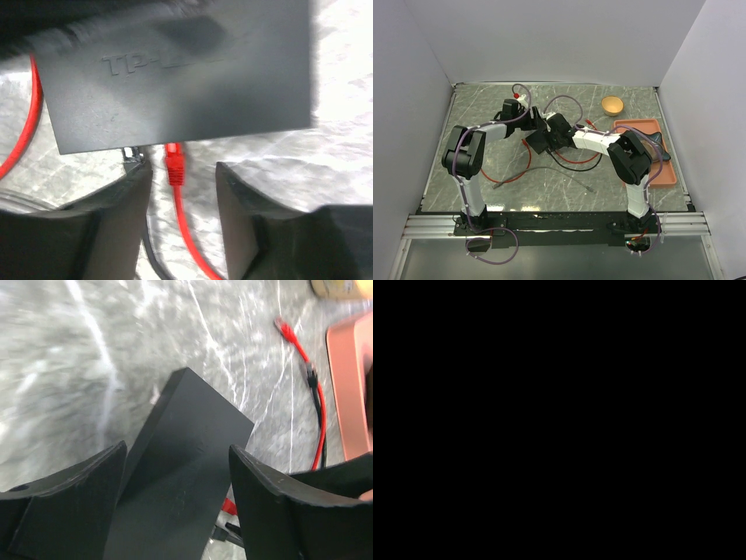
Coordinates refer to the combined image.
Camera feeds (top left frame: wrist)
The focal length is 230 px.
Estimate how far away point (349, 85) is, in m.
0.149
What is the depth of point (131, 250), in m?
0.100
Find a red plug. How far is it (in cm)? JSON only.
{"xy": [175, 166], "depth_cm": 15.3}
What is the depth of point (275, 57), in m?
0.126
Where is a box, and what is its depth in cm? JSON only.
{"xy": [175, 70], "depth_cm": 13.0}
